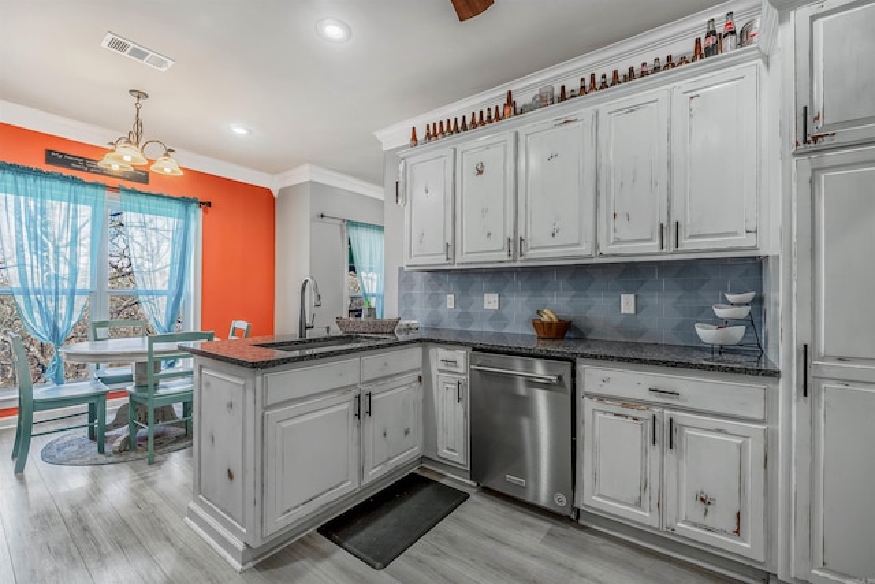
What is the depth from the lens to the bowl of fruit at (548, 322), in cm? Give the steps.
Edges: (531, 324), (571, 324)
True size across the line of sight ≈ 26.2 cm
Apparent size = 571 - 531 = 40 px
Focal length ≈ 390 px
Depth = focal length · true size / apparent size = 390 · 26.2 / 40 = 255.4 cm
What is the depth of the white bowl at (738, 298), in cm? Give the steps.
Edges: (723, 296), (756, 295)
True size across the line of sight ≈ 16.1 cm
Apparent size = √((756 - 723)² + (296 - 295)²) = 33 px
Depth = focal length · true size / apparent size = 390 · 16.1 / 33 = 190.3 cm
